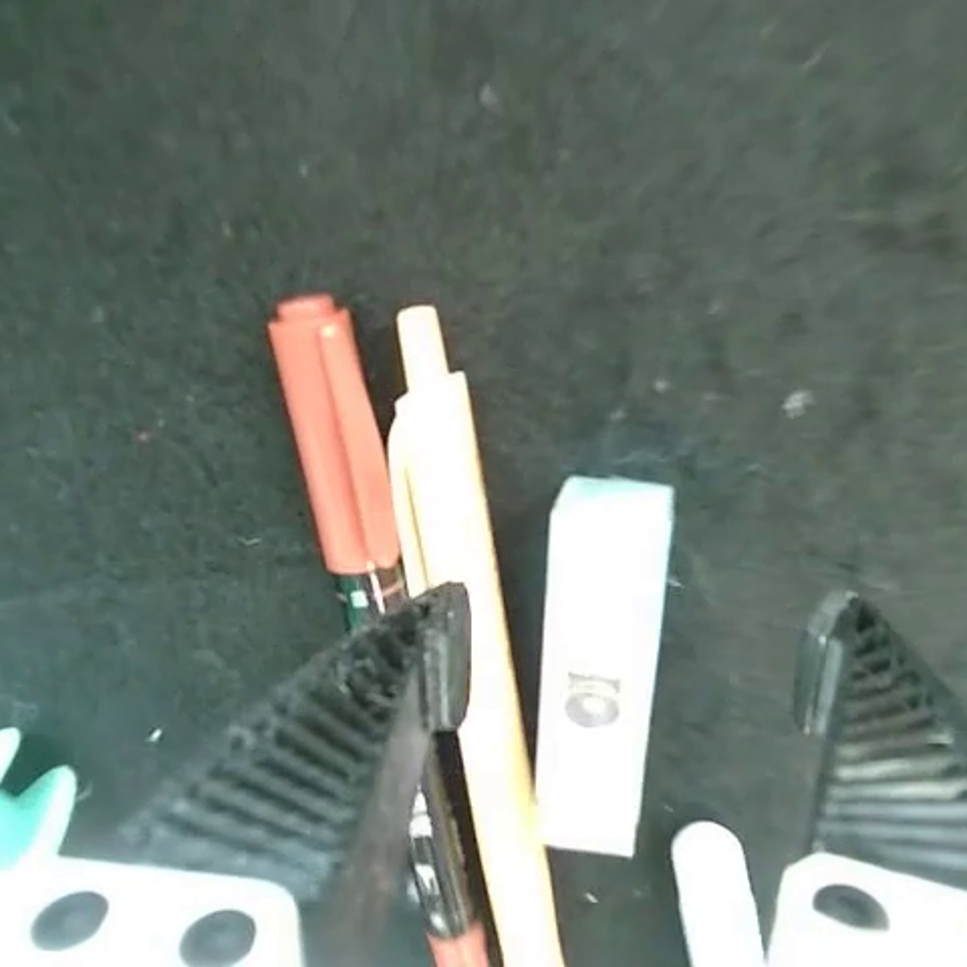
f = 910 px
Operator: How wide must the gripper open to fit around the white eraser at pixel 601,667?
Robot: It measures about 0.7in.
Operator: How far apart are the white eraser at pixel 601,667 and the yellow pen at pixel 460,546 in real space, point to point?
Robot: ~1.2in
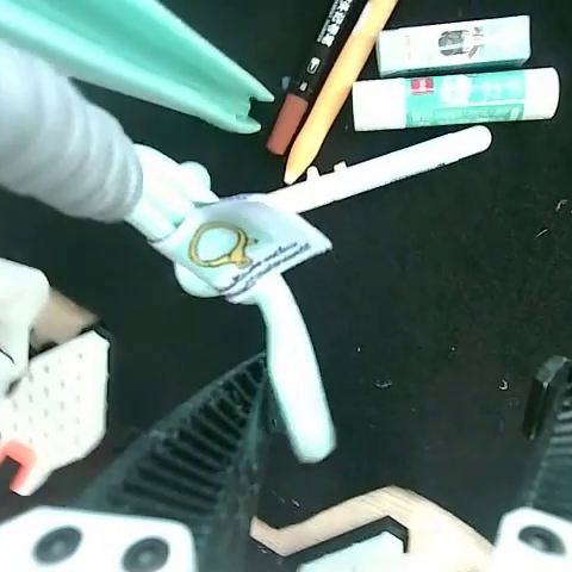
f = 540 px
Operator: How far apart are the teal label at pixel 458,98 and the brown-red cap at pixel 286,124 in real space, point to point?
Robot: ~3.0in
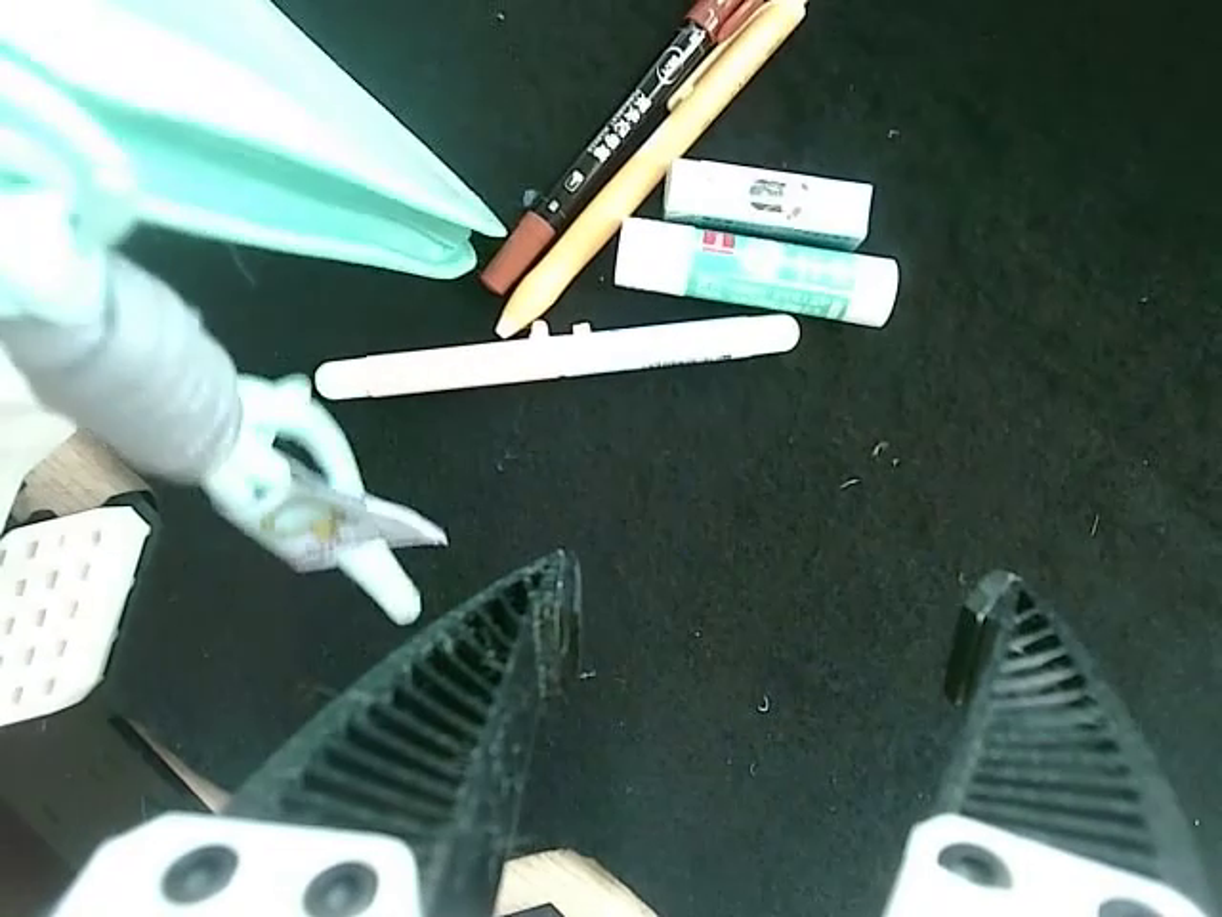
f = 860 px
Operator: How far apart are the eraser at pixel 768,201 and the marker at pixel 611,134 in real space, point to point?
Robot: ~2.1in
